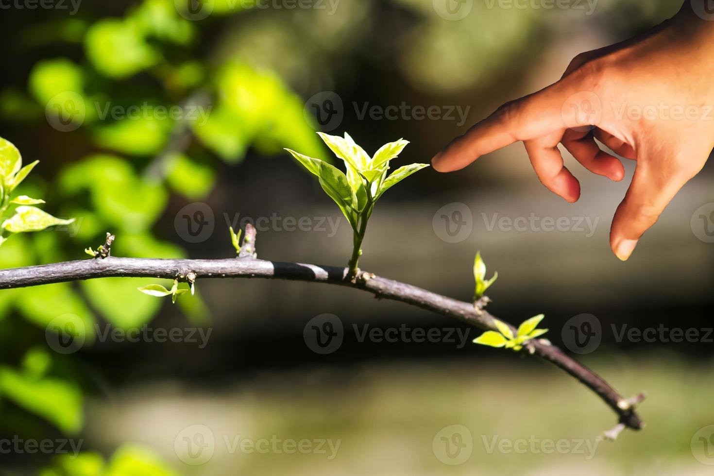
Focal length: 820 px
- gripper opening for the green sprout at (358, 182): 7.0 cm.
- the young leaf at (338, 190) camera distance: 41.2 cm.
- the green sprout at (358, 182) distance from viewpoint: 42.2 cm.
